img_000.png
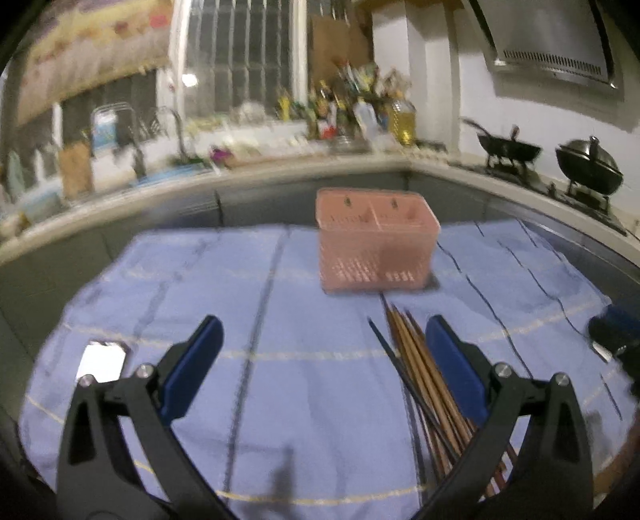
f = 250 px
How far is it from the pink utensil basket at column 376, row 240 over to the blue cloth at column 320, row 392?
Roughly 188 mm
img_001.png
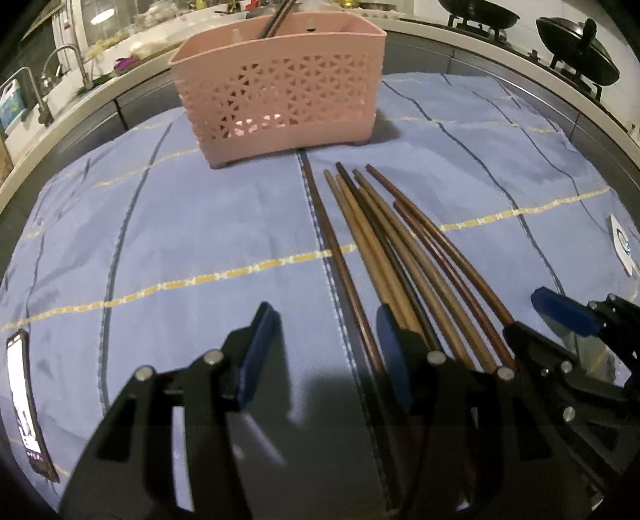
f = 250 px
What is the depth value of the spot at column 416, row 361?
Roughly 78 mm
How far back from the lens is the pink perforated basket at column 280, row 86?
Roughly 148 mm
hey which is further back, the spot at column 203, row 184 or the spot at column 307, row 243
The spot at column 203, row 184
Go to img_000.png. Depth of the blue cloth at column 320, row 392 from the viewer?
Roughly 211 mm
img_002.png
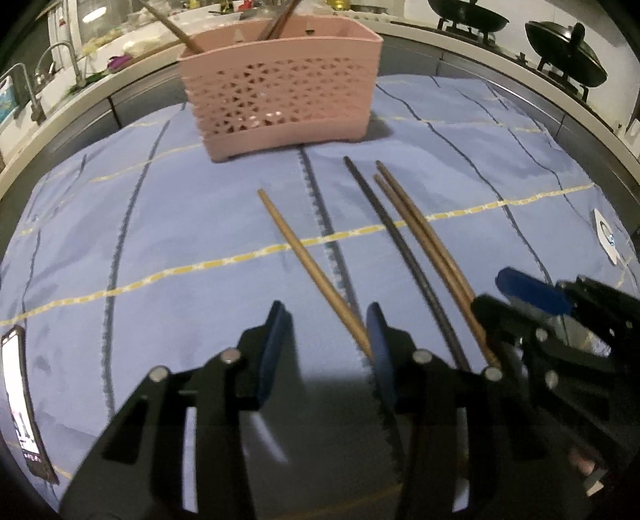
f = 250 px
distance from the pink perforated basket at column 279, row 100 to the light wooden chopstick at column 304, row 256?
Roughly 128 mm
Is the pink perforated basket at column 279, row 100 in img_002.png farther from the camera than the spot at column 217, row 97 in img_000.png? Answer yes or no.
No
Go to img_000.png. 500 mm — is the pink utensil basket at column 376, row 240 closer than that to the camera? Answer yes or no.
Yes
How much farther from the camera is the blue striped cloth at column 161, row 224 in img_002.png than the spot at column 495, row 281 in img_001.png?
27 mm
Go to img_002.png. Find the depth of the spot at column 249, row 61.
Roughly 132 mm
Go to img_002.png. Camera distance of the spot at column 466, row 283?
Roughly 139 mm
